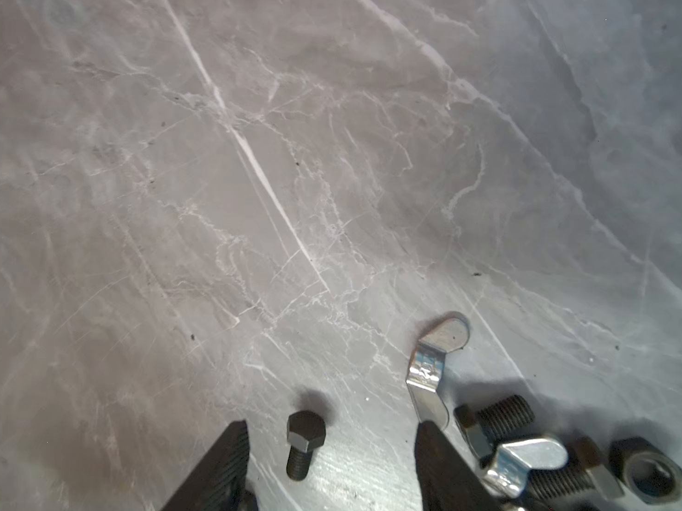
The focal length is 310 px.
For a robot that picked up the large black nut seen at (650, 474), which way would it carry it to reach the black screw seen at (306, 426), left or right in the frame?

left

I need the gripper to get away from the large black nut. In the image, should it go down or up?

up

